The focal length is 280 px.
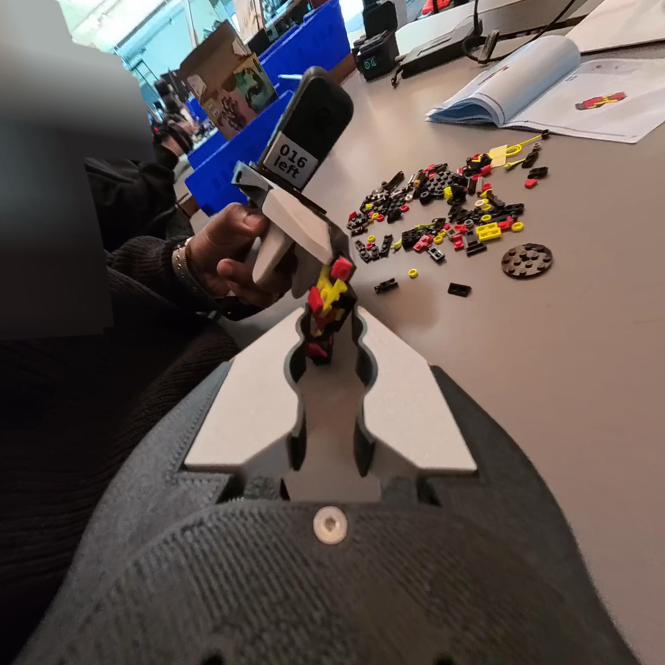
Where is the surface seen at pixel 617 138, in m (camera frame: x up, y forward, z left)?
(0.161, 0.230, -0.235)

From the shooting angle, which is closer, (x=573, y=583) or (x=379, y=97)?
(x=573, y=583)

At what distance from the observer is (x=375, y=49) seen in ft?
1.850

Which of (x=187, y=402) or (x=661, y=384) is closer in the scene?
(x=187, y=402)

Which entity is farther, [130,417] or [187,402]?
[130,417]

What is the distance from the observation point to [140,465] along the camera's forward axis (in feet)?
0.208

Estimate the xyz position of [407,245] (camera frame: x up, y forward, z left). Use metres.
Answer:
(0.087, 0.279, -0.075)

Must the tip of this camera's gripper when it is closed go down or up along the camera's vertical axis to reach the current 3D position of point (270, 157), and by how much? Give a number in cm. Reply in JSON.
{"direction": "up", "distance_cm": 13.5}

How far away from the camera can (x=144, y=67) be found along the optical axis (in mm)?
4090

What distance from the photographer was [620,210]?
19.8cm

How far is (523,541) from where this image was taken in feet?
0.168

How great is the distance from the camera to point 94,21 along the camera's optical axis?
3885 millimetres

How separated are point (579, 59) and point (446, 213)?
232mm

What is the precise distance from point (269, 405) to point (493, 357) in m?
0.166

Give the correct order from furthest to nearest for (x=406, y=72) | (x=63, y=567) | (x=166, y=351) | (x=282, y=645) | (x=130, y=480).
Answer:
(x=406, y=72) > (x=166, y=351) > (x=63, y=567) > (x=130, y=480) > (x=282, y=645)

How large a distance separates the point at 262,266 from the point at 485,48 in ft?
1.619

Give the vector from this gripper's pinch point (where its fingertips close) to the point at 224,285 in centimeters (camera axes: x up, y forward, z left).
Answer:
(3.2, 12.4, 10.7)

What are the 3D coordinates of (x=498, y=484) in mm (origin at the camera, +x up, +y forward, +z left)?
(-33, 60, -36)

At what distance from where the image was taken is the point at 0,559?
0.358 feet

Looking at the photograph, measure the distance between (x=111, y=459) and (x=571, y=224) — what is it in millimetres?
341

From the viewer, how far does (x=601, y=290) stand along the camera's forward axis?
6.95 inches

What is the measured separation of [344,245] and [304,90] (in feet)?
0.483

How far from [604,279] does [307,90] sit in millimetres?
243

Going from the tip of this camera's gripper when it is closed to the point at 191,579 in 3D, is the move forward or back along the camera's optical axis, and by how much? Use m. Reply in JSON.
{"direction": "back", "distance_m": 0.109}

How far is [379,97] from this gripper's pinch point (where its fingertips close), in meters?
0.595

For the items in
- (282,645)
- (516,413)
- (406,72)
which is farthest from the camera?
(406,72)

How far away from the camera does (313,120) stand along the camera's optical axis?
0.221m
